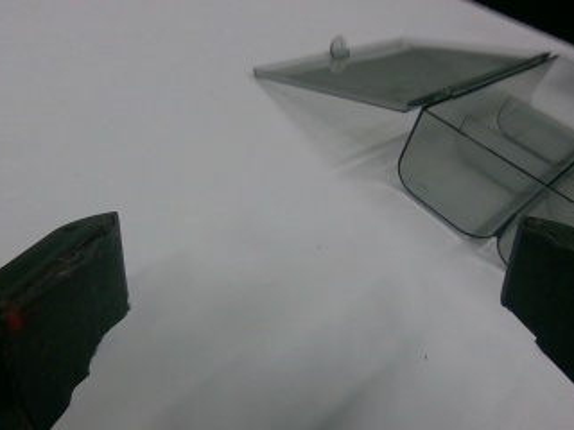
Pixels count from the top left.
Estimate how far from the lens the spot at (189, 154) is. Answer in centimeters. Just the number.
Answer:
20.2
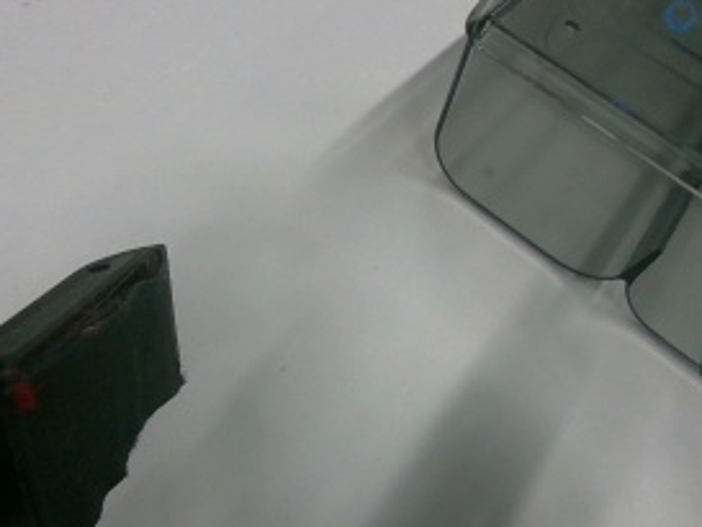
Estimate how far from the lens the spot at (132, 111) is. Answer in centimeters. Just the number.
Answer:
15.3
